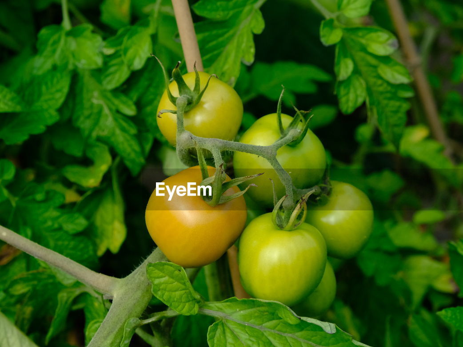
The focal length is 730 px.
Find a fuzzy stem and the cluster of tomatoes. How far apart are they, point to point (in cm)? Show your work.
Fuzzy stem: at (115, 321), depth ≈ 42.4 cm
Cluster of tomatoes: at (260, 236), depth ≈ 42.1 cm
Difference across the image ≈ 9.8 cm
Depth difference = 42.4 − 42.1 = 0.3 cm
Distance = √(difference across the image² + depth difference²) = √(9.8² + 0.3²) = 9.8 cm
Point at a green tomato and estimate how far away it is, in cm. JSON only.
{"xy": [288, 156], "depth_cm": 43.7}
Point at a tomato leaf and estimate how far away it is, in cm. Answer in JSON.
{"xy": [9, 339], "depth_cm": 50.5}
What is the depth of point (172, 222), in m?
0.414
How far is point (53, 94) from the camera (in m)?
0.543
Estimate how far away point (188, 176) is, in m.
0.422
